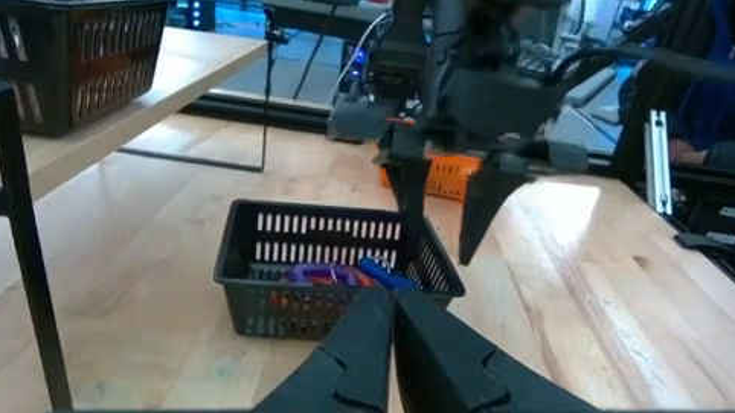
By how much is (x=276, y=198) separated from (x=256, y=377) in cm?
25.9

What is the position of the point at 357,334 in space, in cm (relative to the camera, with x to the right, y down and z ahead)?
(-0.2, 2.1, 7.9)

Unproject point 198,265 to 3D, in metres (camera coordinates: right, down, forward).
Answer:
(-0.139, 0.049, 0.396)

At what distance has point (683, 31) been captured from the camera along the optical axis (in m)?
0.663

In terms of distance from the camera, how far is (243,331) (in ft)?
1.054

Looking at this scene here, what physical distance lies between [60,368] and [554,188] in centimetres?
61.9

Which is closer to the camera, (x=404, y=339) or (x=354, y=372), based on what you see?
(x=354, y=372)

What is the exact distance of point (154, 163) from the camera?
22.21 inches

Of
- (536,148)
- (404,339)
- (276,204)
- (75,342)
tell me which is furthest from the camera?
(276,204)

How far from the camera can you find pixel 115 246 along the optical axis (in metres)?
0.403

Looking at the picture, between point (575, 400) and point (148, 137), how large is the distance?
0.665m

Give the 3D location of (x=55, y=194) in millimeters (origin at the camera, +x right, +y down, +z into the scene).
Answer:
(-307, -12, 466)

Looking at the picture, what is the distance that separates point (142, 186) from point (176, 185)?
34 mm

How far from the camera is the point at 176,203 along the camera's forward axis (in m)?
0.486

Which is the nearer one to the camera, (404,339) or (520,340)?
(404,339)

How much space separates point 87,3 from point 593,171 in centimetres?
72.0

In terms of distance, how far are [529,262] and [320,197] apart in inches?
8.91

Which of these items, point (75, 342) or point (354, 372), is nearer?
point (354, 372)

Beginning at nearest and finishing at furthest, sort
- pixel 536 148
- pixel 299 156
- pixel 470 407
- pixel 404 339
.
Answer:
pixel 470 407, pixel 404 339, pixel 536 148, pixel 299 156

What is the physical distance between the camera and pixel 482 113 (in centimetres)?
29.2

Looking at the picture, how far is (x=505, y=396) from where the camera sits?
6.1 centimetres

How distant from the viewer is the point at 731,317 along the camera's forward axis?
44.1 cm

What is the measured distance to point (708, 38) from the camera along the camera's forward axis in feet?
2.190
